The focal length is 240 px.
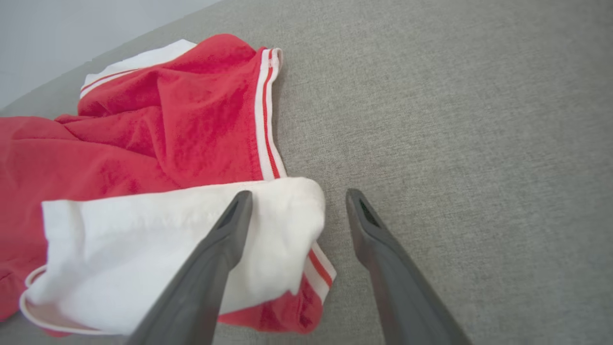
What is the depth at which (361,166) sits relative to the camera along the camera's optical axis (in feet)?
0.44

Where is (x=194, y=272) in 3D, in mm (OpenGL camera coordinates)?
(-32, -24, -67)

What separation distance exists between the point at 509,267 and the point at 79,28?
0.77m

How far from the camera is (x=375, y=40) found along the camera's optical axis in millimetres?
171

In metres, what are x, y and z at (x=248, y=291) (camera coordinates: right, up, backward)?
(-0.025, -0.044, -0.101)

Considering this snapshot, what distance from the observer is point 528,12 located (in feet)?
0.49

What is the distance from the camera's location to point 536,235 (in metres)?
0.10

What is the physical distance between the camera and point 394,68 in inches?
6.10

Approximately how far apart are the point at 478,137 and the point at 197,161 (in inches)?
6.44

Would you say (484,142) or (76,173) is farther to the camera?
(76,173)

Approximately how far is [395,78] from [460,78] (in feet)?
0.13

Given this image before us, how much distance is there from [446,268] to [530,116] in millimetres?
95

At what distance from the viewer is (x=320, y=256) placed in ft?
0.39

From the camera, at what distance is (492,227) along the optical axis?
10.9 centimetres

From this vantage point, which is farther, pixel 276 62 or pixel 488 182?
pixel 276 62

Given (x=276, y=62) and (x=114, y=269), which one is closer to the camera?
(x=114, y=269)

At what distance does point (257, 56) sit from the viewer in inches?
6.84

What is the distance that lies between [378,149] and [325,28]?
0.12 meters

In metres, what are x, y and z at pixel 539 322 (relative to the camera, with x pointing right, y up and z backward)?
(0.098, -0.056, -0.093)

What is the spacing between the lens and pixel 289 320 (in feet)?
0.34

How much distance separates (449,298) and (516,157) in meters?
0.08
